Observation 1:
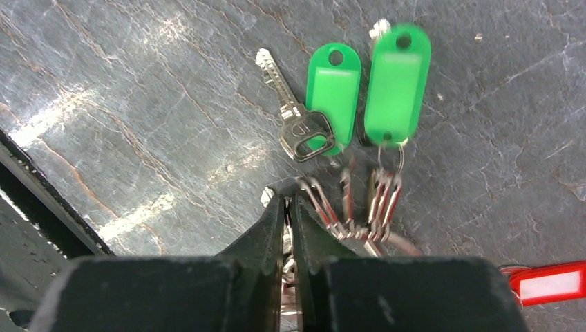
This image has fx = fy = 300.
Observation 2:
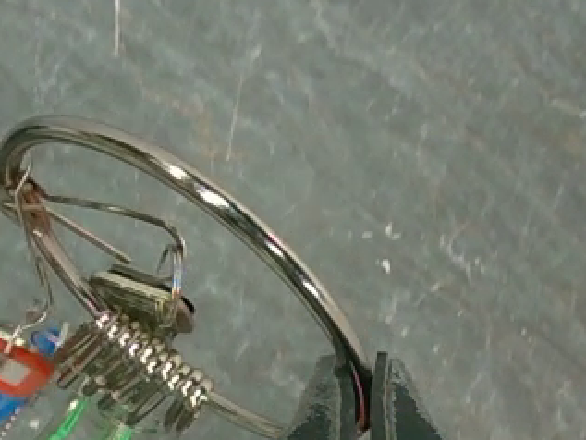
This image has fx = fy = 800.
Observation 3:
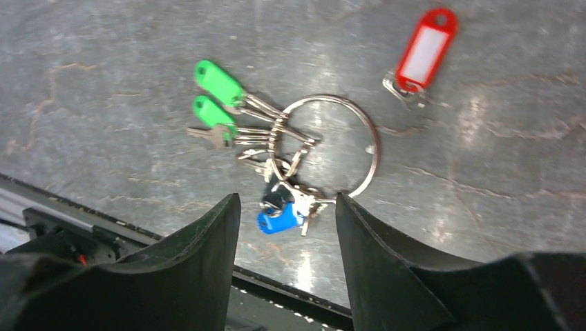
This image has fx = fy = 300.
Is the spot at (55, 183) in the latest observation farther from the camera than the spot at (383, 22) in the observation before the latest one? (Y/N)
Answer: N
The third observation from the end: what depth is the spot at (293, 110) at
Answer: approximately 131 mm
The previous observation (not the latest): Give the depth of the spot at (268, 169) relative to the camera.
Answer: approximately 509 mm
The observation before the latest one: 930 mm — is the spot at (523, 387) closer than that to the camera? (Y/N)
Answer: Y
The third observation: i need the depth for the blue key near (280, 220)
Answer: approximately 258 mm
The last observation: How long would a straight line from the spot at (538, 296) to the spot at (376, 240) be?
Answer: approximately 55 mm
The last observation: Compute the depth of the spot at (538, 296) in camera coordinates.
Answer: approximately 32 mm
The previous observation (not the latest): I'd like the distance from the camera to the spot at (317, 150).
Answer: approximately 527 mm
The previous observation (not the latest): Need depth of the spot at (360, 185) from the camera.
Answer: approximately 532 mm
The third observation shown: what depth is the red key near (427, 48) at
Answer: approximately 177 mm
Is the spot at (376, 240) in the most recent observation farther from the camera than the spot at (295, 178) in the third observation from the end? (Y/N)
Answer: N
